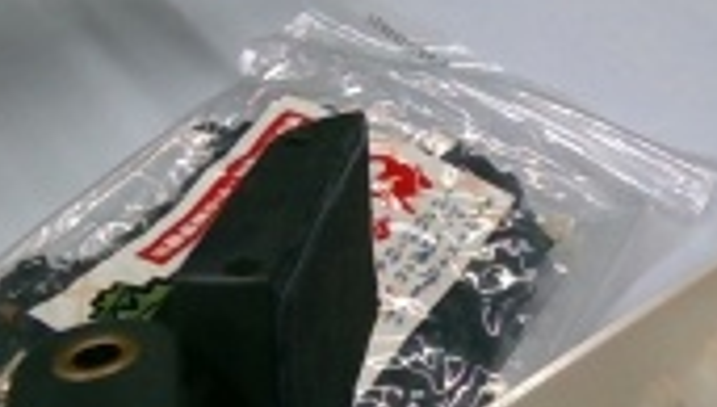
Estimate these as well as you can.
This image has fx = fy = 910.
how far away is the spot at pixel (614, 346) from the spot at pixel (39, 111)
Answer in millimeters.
261 millimeters
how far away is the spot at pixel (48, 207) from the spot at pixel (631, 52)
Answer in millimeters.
247 millimeters
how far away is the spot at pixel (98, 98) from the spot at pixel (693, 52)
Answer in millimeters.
259 millimeters
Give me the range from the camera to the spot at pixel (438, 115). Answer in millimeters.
372 millimeters
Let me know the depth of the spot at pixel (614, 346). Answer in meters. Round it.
0.24 meters
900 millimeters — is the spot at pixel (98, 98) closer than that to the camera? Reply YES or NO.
YES
